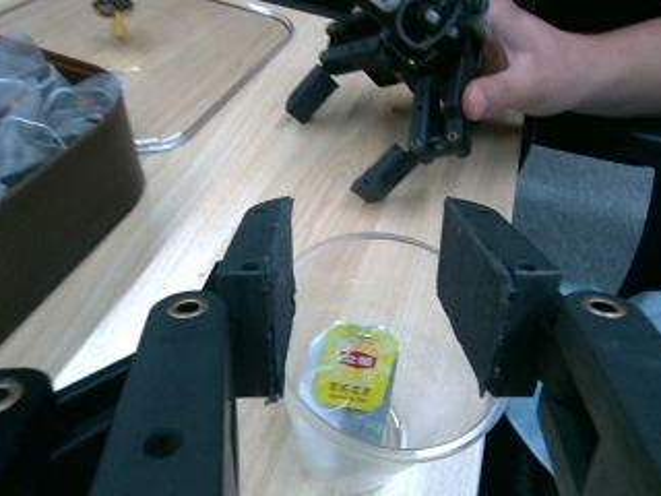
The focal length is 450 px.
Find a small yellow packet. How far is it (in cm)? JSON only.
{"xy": [360, 348], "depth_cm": 17.1}
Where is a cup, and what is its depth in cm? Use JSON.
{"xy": [362, 449], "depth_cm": 11.1}
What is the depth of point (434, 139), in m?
0.267
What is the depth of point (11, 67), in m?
0.236
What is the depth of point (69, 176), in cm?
21.2
